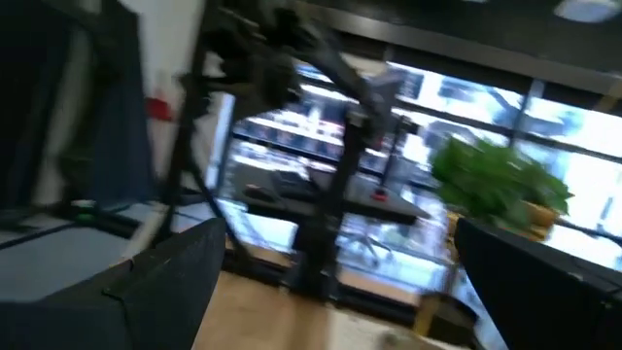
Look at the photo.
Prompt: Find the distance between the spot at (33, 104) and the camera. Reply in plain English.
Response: It's 2.2m away.

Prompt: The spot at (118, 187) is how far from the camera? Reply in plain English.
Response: Close to 2.9m.

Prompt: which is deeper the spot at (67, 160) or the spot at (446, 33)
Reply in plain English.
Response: Farther: the spot at (446, 33)

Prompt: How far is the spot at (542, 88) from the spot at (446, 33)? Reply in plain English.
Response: The distance is about 1.1m.

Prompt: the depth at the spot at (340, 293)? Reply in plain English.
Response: The camera is 0.7m from the spot at (340, 293).

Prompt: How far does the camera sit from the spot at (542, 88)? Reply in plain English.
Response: I'd say 3.1m.

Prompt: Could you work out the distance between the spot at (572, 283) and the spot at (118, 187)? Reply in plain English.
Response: I'd say 3.4m.

